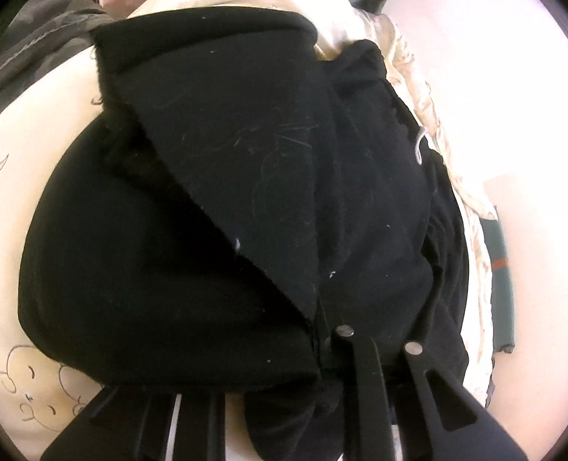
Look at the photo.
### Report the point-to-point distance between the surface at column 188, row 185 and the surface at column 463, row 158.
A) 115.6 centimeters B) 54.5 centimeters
A

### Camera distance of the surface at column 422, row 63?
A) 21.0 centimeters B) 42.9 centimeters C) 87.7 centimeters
C

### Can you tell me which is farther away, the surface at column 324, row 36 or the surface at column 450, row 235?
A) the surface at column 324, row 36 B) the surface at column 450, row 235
B

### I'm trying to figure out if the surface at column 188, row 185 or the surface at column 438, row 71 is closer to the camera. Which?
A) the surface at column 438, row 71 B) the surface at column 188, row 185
B

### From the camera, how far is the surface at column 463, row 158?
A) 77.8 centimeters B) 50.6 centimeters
A

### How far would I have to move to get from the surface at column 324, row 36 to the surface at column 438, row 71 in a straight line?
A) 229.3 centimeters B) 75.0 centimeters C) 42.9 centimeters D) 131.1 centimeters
D

